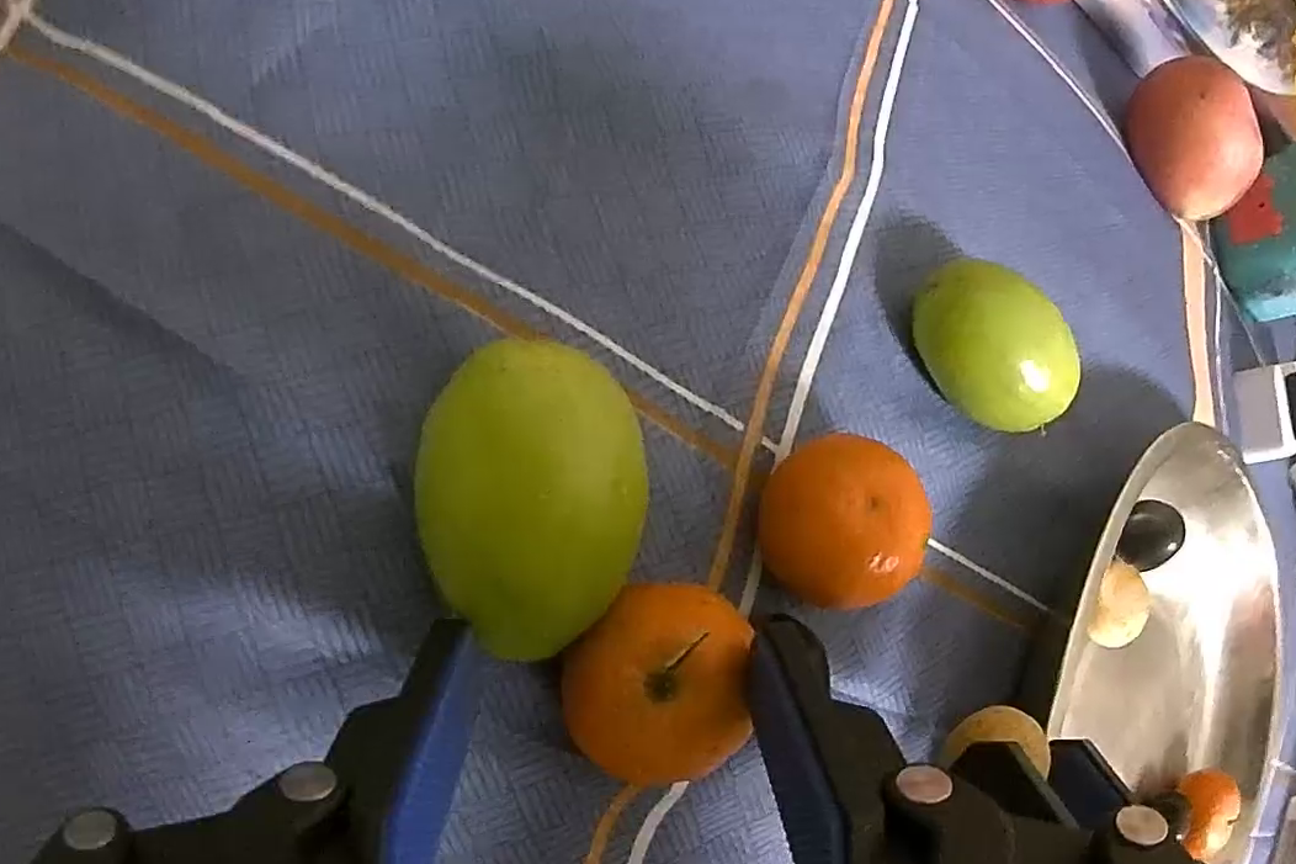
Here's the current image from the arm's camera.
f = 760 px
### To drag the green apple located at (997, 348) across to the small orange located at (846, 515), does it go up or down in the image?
down

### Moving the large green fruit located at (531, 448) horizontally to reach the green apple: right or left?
right

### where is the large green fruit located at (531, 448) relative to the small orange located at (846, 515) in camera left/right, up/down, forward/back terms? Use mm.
57 millimeters to the left, 13 millimeters up, 29 millimeters back

